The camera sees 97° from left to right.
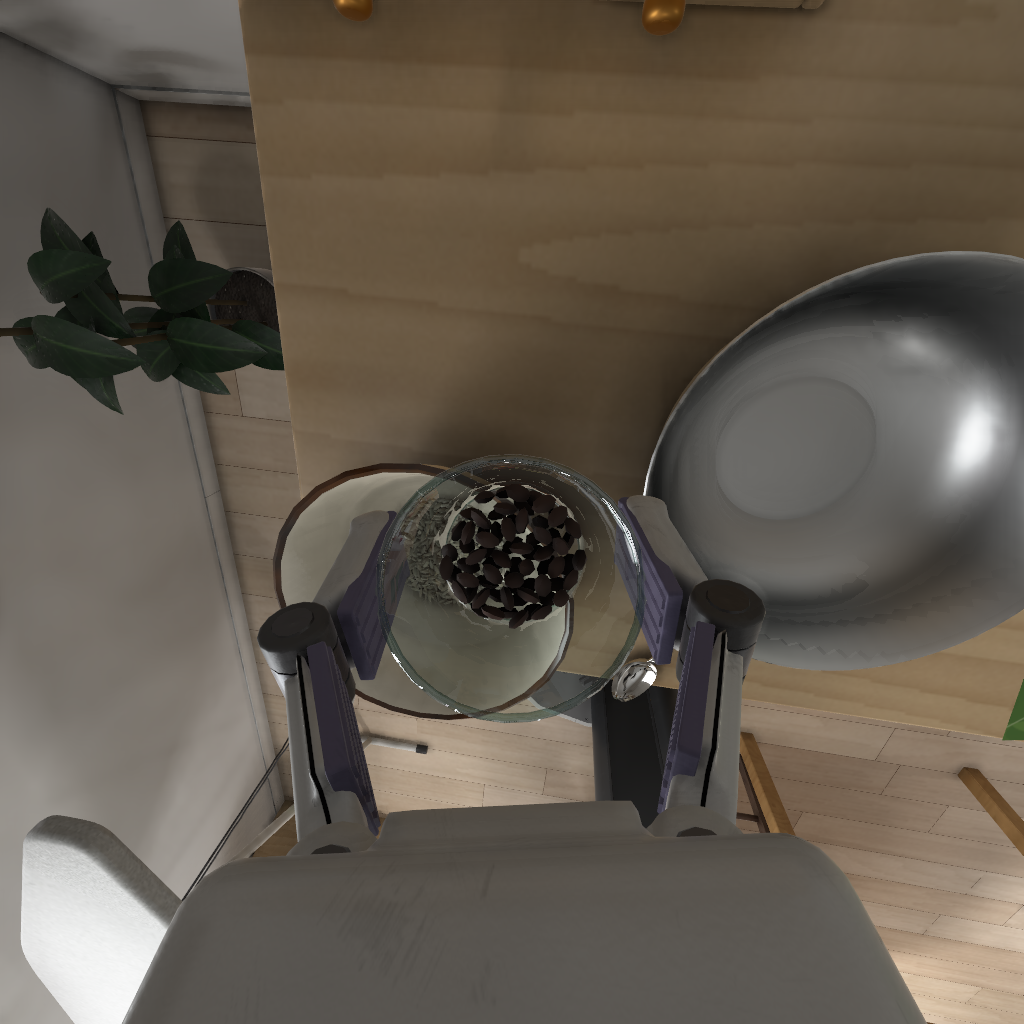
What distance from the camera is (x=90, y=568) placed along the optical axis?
983 mm

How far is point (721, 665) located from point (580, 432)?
0.21 m

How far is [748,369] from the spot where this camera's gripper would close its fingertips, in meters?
0.18

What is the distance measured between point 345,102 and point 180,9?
728 mm

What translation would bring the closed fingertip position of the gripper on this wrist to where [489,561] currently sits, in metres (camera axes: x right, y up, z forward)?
(-0.008, -0.006, 0.036)

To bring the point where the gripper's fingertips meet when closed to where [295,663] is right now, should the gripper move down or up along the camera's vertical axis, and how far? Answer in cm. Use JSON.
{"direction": "down", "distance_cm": 1.9}

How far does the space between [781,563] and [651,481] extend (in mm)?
120

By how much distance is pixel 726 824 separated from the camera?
6.0cm

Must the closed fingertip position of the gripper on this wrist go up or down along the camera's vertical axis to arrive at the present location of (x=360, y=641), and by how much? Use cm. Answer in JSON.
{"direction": "down", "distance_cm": 1.8}

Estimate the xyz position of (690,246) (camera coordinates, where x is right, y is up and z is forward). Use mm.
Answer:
(92, 137, 232)

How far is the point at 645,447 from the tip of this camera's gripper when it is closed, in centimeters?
17.2

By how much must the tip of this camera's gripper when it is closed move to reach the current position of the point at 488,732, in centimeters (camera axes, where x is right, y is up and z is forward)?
(-8.4, -78.1, 148.8)

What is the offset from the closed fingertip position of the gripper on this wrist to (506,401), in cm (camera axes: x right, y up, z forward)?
(-0.3, 8.0, 14.0)

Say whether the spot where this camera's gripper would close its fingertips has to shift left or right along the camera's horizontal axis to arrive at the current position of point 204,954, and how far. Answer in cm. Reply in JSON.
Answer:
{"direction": "left", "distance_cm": 2.8}

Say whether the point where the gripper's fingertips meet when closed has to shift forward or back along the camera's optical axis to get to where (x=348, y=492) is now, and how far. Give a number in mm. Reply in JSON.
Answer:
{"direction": "forward", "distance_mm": 112}

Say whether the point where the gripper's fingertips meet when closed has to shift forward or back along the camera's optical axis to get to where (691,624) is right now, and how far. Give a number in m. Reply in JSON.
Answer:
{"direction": "back", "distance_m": 0.038}

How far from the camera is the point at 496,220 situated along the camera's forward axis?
0.779 ft

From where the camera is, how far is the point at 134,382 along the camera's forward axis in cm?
103.0

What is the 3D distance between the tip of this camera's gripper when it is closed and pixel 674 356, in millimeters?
181

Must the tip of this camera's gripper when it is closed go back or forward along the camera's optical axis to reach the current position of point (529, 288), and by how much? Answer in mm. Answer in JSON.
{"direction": "forward", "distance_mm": 113}
